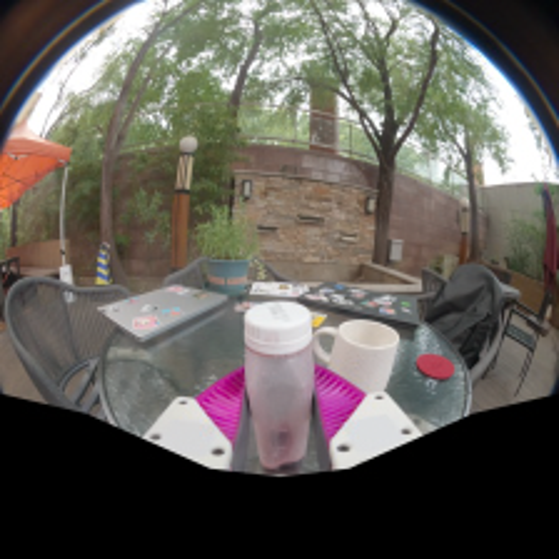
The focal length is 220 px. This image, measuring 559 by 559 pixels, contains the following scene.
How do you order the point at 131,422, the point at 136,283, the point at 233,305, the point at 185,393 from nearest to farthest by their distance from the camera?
the point at 131,422 → the point at 185,393 → the point at 233,305 → the point at 136,283

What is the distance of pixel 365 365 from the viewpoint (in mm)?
225

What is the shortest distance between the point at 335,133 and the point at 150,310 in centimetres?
430.6

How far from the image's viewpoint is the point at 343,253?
150.32 inches

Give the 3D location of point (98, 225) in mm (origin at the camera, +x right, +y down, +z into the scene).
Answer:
(-2696, -775, 2270)

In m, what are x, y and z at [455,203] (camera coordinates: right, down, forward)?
(4.592, -1.970, 4.031)

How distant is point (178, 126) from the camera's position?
2203 mm

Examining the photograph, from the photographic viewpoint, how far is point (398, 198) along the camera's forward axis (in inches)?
145.83

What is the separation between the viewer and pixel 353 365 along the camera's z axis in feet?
0.760

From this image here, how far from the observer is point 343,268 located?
385.1 cm

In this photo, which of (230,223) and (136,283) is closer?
(230,223)

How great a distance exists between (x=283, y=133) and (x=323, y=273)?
2607 millimetres

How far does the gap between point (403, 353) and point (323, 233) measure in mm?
3460

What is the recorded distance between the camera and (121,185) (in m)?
2.301

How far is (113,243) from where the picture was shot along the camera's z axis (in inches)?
94.87

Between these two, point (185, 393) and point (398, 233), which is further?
point (398, 233)

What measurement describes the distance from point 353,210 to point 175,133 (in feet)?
10.540
